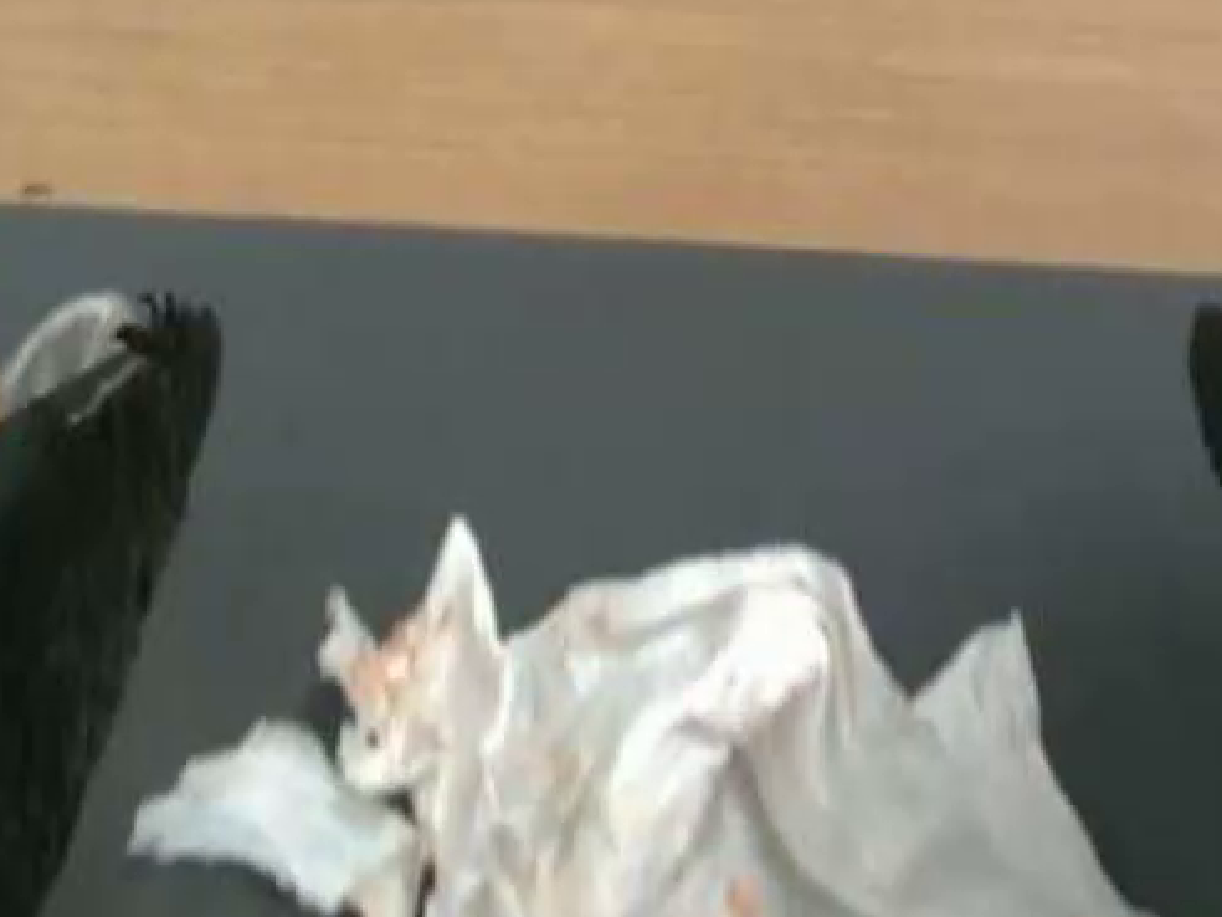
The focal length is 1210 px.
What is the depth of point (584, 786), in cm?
17.1
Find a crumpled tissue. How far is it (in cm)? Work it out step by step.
Pixel: (676, 823)
Edge pixels: (134, 822), (1065, 793)
Apparent span = √((1065 - 134)² + (822 - 793)²) = 931 px
Real span ≈ 14.2 cm
Distance = focal length · real span / apparent span = 1210 · 14.2 / 931 = 18.5 cm
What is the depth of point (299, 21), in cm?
37.6
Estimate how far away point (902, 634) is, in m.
0.226
